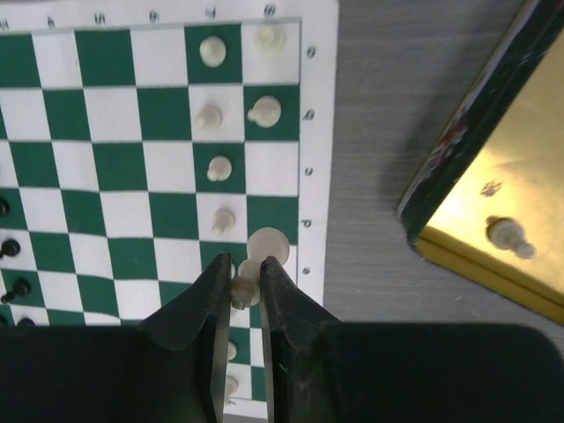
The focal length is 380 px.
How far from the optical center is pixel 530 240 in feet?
0.850

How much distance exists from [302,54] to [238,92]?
0.047 metres

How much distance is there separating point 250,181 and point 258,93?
0.059 metres

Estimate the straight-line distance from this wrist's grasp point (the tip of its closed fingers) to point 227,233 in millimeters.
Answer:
135

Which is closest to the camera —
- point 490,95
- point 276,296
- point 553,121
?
point 276,296

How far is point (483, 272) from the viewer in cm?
25.9

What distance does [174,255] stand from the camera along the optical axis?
0.953 ft

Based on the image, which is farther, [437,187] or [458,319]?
[458,319]

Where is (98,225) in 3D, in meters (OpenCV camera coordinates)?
(-0.145, 0.011, 0.288)

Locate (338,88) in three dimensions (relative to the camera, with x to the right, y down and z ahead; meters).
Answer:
(0.035, -0.077, 0.243)

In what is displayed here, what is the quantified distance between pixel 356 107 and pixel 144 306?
0.225m

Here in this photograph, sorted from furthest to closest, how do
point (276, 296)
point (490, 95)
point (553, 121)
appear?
1. point (553, 121)
2. point (490, 95)
3. point (276, 296)

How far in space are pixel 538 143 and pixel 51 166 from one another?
0.331 metres

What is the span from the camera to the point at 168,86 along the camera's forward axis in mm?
251

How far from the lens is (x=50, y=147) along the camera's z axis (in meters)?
0.272

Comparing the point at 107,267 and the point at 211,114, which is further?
the point at 107,267

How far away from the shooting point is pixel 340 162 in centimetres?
25.8

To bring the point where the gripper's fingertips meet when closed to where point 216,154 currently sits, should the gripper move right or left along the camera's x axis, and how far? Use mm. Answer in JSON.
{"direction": "left", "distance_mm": 31}

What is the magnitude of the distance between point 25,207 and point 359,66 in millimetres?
272

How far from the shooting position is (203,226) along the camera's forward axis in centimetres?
28.1

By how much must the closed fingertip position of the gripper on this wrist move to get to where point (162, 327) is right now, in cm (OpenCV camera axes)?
(-0.9, 0.3, -7.4)

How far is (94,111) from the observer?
260 mm

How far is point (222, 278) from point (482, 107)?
17.4 centimetres

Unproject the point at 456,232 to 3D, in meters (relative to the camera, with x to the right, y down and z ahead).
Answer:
(0.115, 0.014, 0.262)

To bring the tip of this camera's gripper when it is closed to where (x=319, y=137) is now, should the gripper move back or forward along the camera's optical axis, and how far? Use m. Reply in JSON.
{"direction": "forward", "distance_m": 0.104}

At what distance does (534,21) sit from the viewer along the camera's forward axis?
0.654 ft

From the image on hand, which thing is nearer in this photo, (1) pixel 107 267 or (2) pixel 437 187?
(2) pixel 437 187
